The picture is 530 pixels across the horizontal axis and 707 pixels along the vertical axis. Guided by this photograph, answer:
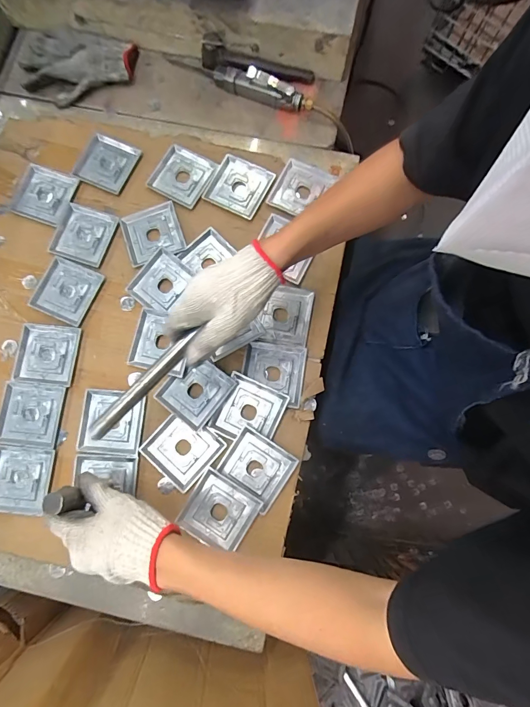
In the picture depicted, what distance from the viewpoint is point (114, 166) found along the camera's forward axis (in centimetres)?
59.8

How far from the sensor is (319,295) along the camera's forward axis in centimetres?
54.2

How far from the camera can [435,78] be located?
1356mm

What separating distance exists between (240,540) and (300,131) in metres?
0.635

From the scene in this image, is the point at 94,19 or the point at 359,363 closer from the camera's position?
the point at 359,363

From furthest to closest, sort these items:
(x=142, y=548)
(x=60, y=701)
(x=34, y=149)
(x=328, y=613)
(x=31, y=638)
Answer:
(x=34, y=149) → (x=31, y=638) → (x=60, y=701) → (x=142, y=548) → (x=328, y=613)

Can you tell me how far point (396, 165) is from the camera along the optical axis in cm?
40.1

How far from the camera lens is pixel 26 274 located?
56.1 cm

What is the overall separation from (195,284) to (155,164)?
0.348m

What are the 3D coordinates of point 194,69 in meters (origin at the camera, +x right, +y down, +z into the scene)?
(-0.123, -0.493, 0.643)

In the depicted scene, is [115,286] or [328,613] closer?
[328,613]

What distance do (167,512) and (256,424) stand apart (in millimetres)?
171

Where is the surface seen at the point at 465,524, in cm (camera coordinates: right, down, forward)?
(61.8, 52.8, 108.5)

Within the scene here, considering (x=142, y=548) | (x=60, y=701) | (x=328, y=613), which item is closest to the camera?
(x=328, y=613)

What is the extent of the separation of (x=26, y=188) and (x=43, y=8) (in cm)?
31.4

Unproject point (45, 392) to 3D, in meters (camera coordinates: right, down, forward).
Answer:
(-0.323, 0.058, 0.514)

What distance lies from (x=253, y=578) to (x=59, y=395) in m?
0.376

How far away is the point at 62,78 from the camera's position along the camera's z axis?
0.637 meters

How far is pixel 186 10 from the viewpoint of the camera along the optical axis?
56.9cm

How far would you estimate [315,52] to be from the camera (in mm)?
587

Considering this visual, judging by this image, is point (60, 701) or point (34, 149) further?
point (34, 149)

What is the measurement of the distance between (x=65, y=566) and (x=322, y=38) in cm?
85.2

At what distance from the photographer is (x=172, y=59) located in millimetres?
637
